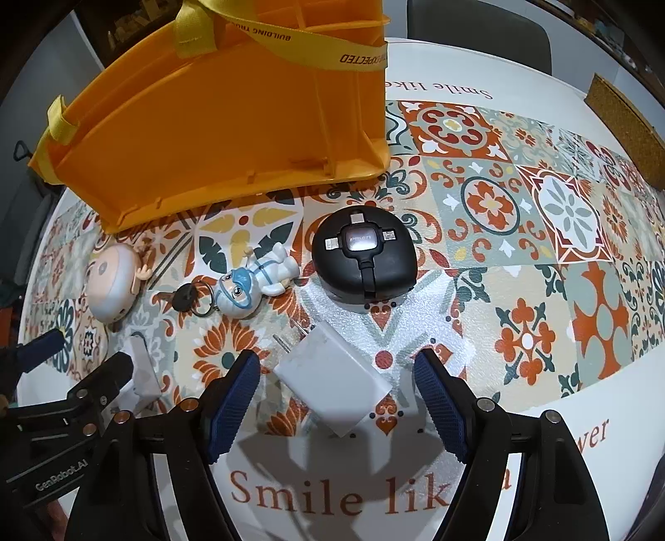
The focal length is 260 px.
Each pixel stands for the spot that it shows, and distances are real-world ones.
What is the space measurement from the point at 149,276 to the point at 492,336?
239 millimetres

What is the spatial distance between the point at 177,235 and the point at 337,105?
15.9 cm

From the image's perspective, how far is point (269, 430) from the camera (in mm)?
124

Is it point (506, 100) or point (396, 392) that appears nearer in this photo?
point (396, 392)

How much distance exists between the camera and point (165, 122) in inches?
4.07

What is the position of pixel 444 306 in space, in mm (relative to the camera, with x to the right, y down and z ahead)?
(62, 11, 137)

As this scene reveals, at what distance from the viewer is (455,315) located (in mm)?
134

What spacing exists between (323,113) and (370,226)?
0.218ft

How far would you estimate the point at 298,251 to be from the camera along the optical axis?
16.0 centimetres

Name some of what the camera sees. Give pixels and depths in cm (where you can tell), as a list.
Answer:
- cork mat [627,124]
- round black cable reel [365,254]
- white wall plug adapter [332,379]: 11.0 cm
- round table [596,402]

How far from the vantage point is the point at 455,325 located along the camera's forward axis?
13.2 centimetres

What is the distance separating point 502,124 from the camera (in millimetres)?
191

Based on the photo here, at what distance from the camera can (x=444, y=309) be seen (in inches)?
5.36

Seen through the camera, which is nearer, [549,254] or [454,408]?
[454,408]

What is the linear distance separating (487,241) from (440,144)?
10.0 centimetres

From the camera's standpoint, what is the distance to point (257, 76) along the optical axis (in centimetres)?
9.0

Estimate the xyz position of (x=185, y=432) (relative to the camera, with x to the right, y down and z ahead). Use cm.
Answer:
(-4.7, 4.5, 6.0)

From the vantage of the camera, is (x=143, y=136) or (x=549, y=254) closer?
(x=143, y=136)
